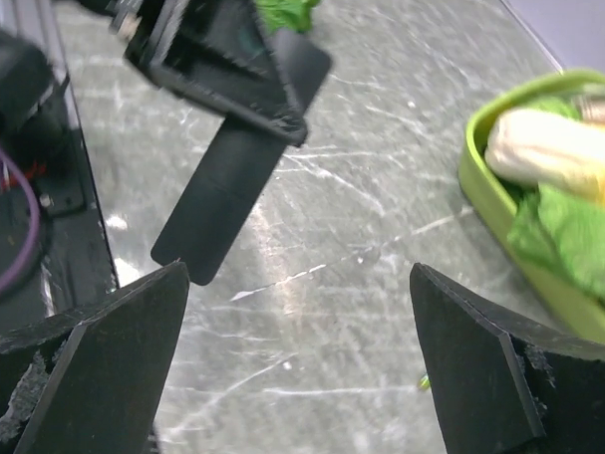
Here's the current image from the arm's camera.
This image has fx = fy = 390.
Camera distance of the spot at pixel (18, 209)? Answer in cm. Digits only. 42.7
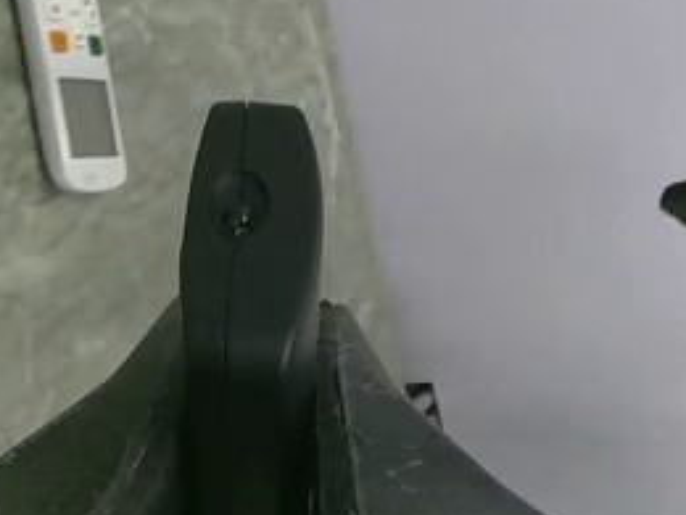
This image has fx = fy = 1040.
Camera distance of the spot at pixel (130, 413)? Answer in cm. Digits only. 10.0
